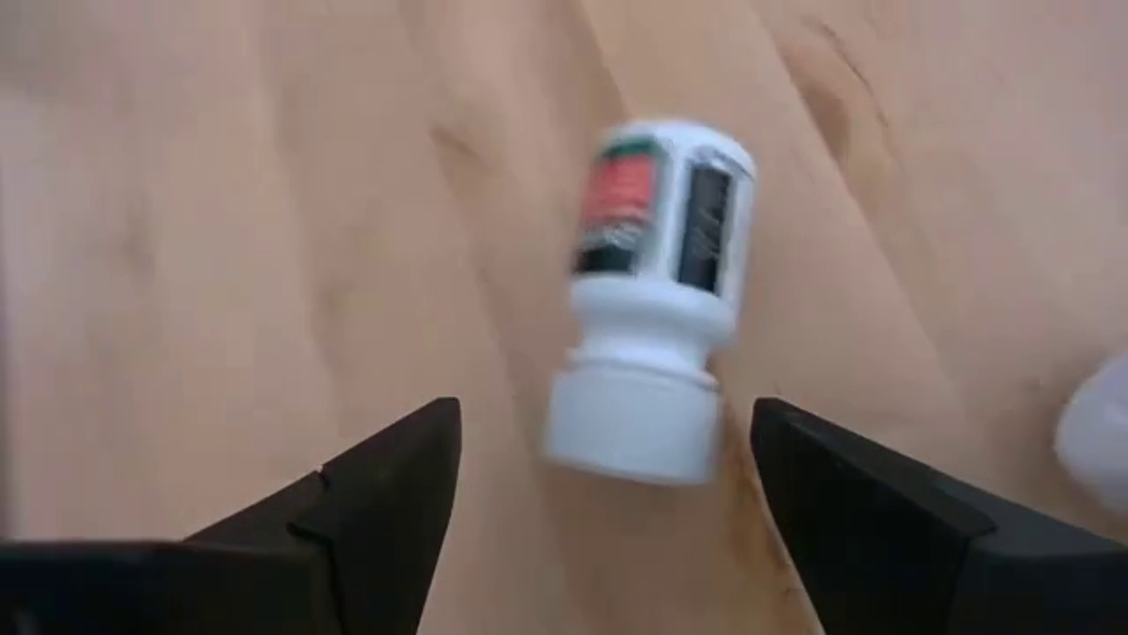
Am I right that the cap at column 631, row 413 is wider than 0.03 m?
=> No.
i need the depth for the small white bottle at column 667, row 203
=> Depth: 0.106 m.
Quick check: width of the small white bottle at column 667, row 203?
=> About 0.032 m, judging by the image.
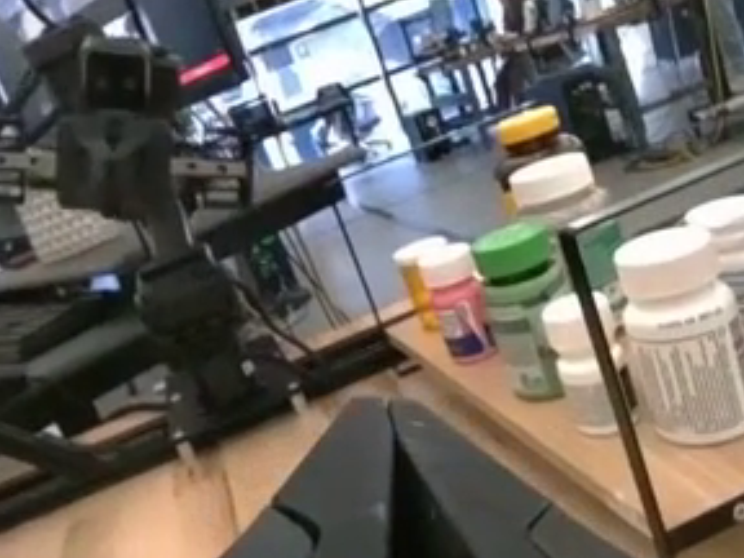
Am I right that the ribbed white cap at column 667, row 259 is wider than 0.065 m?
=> No.
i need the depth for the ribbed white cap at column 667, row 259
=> Depth: 0.371 m.
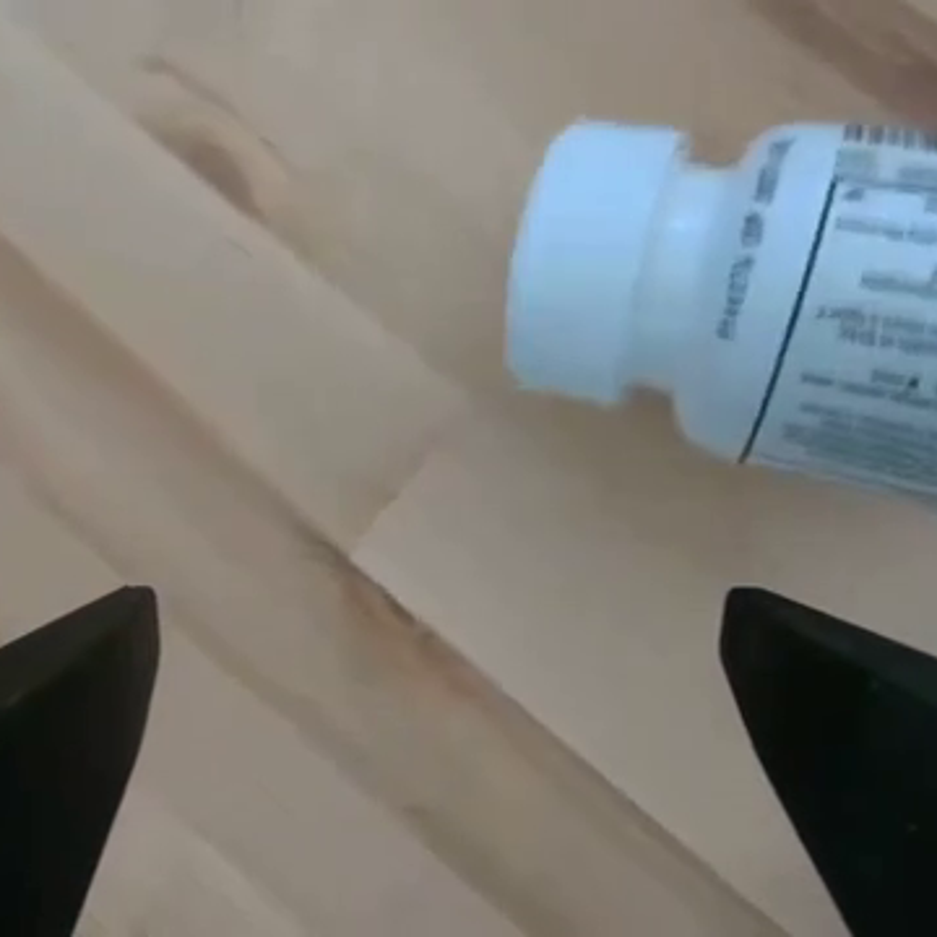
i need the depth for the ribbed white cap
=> Depth: 0.115 m.
